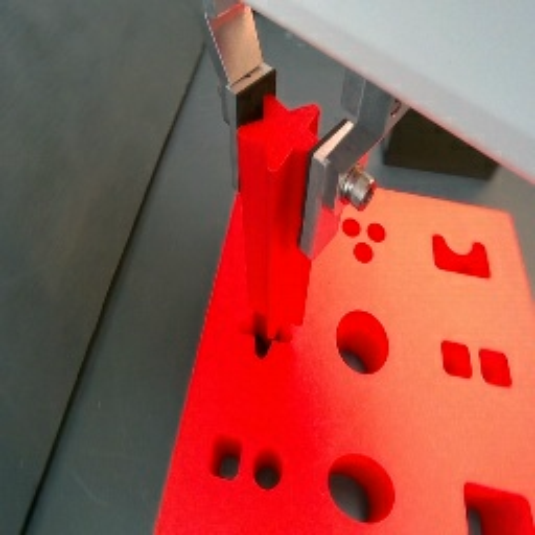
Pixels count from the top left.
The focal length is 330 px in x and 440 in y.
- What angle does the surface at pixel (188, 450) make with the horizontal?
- around 1°
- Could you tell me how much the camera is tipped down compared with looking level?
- around 55°
